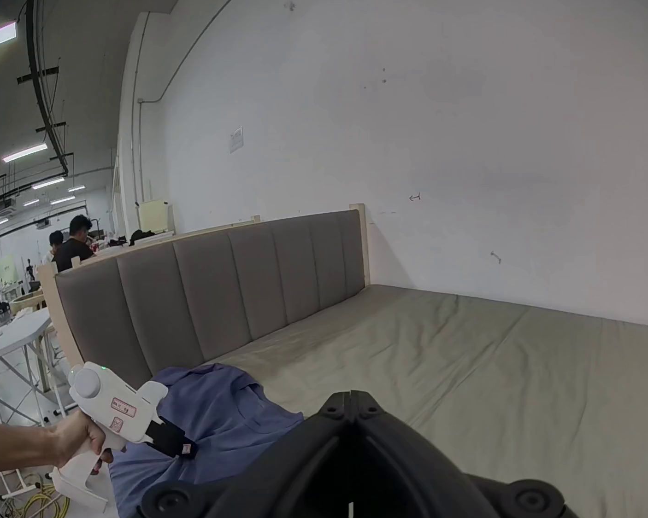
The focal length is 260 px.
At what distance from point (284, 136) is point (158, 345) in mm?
1311

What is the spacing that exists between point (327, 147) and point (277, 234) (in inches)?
26.30

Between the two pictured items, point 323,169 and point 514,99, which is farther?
point 323,169

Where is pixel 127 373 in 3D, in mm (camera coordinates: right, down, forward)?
(-511, 270, 505)

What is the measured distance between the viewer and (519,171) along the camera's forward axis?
70.1 cm

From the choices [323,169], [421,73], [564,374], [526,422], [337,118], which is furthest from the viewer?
[323,169]

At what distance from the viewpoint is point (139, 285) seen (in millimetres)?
545

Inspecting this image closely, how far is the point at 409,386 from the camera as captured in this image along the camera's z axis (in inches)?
18.90

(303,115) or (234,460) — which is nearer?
(234,460)

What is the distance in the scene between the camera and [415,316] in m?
0.809

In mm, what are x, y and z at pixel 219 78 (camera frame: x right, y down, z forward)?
(-960, -1630, 1885)

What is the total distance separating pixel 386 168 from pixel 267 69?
1168 millimetres

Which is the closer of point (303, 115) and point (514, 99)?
point (514, 99)

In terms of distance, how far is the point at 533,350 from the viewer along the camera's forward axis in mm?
491

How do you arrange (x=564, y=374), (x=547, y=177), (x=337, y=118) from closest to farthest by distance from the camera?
1. (x=564, y=374)
2. (x=547, y=177)
3. (x=337, y=118)

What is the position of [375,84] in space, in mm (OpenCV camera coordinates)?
(209, -796, 1001)

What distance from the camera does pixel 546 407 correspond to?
310 millimetres

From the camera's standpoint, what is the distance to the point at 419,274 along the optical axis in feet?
3.506

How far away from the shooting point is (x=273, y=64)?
1403 millimetres

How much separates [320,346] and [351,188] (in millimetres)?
790

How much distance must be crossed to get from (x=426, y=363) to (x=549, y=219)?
2.174 ft

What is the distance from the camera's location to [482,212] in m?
0.830

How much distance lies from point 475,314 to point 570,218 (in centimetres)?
48.5
